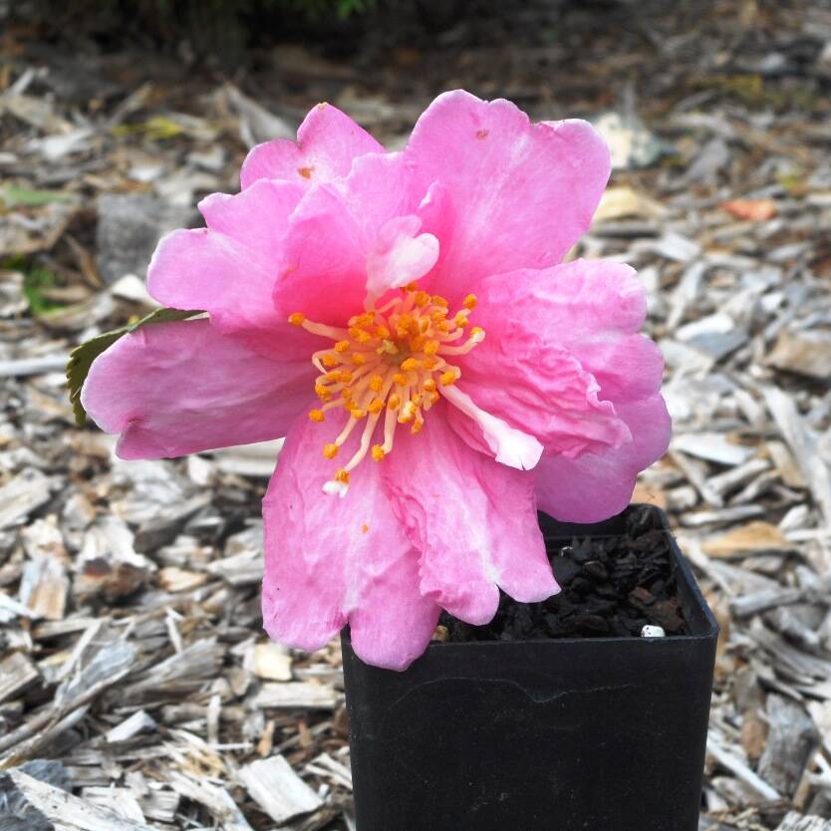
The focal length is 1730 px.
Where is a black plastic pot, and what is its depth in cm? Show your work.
Pixel: (537, 727)
Opposite edges: (352, 760), (707, 700)
Size in the image = sqrt((707 - 352)**2 + (760 - 700)**2) = 360 px
Actual size ~ 6.4 cm
Depth = focal length * actual size / size in the image = 1730 * 6.4 / 360 = 30.8 cm
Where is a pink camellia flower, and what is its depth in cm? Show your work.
Pixel: (401, 366)
Opposite edges: (313, 649), (480, 103)
Size in the image = sqrt((480 - 313)**2 + (649 - 103)**2) = 571 px
Actual size ~ 9.8 cm
Depth = focal length * actual size / size in the image = 1730 * 9.8 / 571 = 29.7 cm
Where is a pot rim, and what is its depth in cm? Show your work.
Pixel: (688, 583)
Opposite edges: (350, 646), (699, 589)
Size in the image = sqrt((699 - 350)**2 + (646 - 589)**2) = 354 px
Actual size ~ 6.3 cm
Depth = focal length * actual size / size in the image = 1730 * 6.3 / 354 = 30.8 cm
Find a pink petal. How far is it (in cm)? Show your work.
Pixel: (339, 557)
Opposite edges: (289, 433), (387, 667)
Size in the image = sqrt((387 - 289)**2 + (667 - 433)**2) = 254 px
Actual size ~ 4.3 cm
Depth = focal length * actual size / size in the image = 1730 * 4.3 / 254 = 29.3 cm
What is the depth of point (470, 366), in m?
0.301
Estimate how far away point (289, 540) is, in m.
0.300
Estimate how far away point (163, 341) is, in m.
0.295
